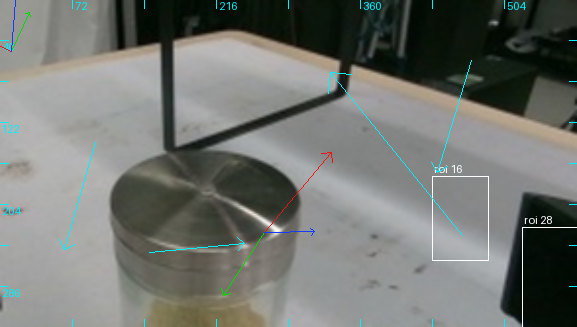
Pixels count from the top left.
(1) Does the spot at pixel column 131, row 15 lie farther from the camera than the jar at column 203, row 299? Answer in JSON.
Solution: {"result": true}
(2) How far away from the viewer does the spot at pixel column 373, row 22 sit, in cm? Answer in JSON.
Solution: {"result_cm": 230.9}
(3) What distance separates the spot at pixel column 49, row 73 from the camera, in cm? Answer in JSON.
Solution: {"result_cm": 49.2}
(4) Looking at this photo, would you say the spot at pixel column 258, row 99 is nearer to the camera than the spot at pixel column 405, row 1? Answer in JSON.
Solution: {"result": true}
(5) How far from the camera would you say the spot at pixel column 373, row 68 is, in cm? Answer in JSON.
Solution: {"result_cm": 255.6}
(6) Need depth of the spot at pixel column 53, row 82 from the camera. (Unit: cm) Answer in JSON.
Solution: {"result_cm": 47.1}
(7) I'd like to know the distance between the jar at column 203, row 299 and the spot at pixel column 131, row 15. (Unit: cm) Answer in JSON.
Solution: {"result_cm": 194.6}
